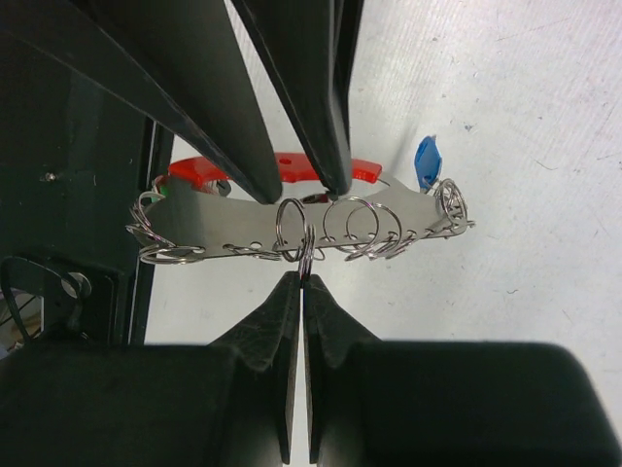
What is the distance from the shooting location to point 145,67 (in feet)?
0.24

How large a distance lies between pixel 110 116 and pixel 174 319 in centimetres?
20.0

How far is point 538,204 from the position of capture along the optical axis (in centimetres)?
31.0

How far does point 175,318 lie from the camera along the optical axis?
38.6 cm

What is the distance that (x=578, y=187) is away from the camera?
0.991ft

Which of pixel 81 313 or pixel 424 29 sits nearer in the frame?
pixel 424 29

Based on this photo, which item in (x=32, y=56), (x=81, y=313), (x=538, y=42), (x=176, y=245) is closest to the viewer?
(x=176, y=245)

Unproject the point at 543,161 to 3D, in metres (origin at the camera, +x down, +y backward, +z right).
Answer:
(-0.056, -0.297, 0.184)

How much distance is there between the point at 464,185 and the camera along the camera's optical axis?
30.9 cm

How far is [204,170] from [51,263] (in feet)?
0.93

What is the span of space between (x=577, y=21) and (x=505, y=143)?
8.9cm

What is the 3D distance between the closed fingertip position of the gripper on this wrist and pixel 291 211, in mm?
28

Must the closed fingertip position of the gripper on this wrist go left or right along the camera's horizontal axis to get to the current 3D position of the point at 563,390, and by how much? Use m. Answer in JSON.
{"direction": "right", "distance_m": 0.024}

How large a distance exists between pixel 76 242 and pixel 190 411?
15.39 inches

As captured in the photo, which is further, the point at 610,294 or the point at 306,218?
the point at 610,294

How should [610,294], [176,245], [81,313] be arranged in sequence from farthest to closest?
[81,313]
[610,294]
[176,245]

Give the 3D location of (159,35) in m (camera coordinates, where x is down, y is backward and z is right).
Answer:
(-0.037, -0.071, -0.028)

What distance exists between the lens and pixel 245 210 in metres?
0.16

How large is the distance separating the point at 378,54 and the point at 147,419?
0.966ft

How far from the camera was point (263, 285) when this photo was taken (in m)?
0.36

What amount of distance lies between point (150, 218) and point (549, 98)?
0.29 m

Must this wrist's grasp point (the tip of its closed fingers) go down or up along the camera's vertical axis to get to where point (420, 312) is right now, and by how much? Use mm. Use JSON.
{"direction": "down", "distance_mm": 57}

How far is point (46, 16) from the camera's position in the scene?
2.51 inches

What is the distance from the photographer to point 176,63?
0.249 feet

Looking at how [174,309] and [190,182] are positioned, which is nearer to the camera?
[190,182]

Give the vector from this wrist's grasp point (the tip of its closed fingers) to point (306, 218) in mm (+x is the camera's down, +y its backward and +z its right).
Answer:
(-24, -7, 2)

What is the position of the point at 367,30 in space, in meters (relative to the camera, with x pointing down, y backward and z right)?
(-0.145, -0.273, 0.042)
